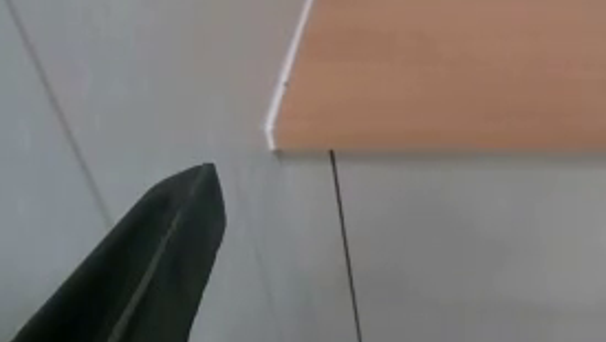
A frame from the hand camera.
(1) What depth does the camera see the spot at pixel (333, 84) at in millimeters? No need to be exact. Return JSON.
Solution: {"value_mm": 466}
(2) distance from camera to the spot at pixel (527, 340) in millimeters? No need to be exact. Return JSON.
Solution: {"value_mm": 565}
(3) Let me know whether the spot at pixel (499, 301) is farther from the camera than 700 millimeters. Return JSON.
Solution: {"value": false}
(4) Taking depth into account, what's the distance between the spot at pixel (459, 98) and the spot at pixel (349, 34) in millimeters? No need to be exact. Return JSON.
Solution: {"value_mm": 107}
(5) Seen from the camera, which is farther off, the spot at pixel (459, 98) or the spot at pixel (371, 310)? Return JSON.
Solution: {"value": "spot at pixel (371, 310)"}
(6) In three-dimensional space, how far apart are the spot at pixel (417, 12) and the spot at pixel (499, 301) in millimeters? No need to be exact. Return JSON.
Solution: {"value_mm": 225}
